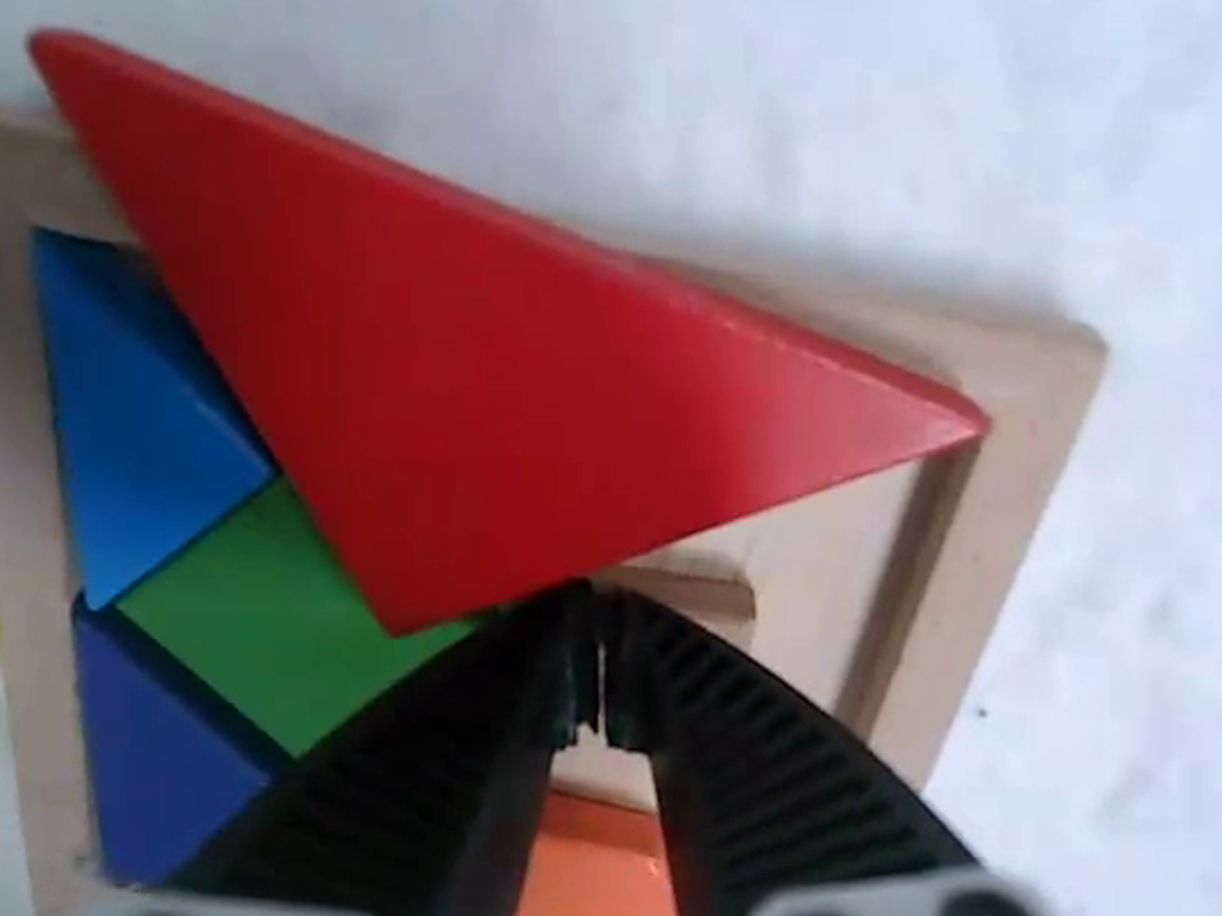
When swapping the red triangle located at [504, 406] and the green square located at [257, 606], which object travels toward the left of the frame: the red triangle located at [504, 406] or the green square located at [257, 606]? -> the red triangle
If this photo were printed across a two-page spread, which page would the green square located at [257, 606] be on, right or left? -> left
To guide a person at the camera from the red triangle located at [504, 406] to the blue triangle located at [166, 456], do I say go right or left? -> left
